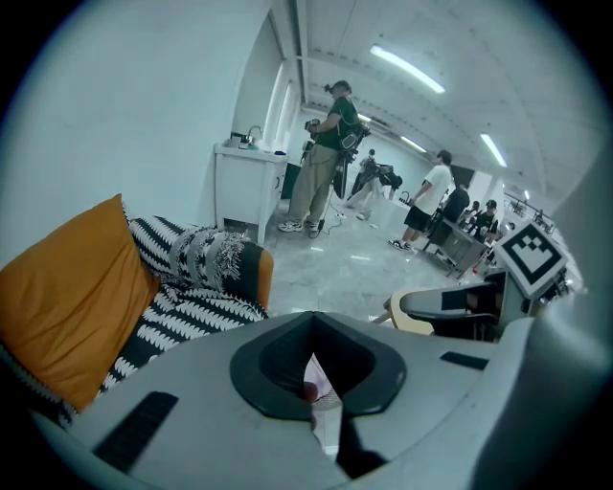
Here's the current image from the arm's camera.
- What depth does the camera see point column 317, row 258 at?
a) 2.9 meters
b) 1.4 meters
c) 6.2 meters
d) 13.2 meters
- b)
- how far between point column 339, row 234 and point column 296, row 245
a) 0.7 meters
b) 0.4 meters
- a)
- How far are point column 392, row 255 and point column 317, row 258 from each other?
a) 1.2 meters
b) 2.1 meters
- a)
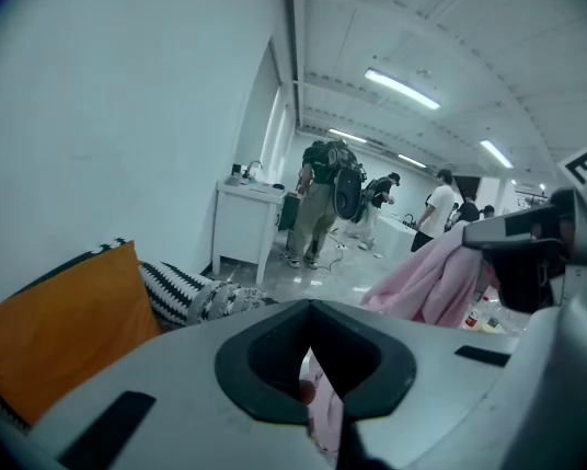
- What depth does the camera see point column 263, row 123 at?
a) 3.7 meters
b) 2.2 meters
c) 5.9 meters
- b)
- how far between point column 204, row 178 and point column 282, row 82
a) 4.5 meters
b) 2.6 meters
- b)
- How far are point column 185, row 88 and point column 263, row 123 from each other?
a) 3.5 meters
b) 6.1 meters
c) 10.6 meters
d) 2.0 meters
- d)
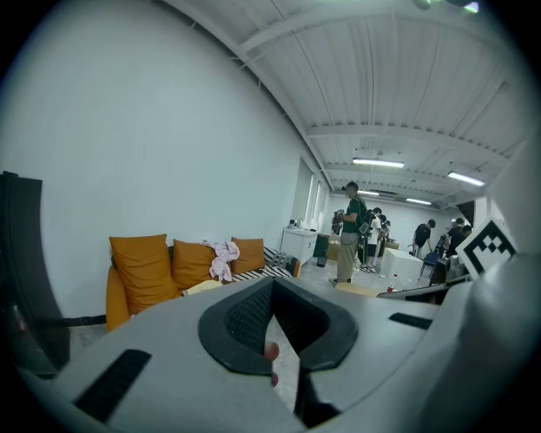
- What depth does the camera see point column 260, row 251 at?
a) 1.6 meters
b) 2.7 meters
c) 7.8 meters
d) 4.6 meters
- a)
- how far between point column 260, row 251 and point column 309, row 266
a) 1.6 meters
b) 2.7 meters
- a)
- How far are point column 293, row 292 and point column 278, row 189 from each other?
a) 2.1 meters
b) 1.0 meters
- a)
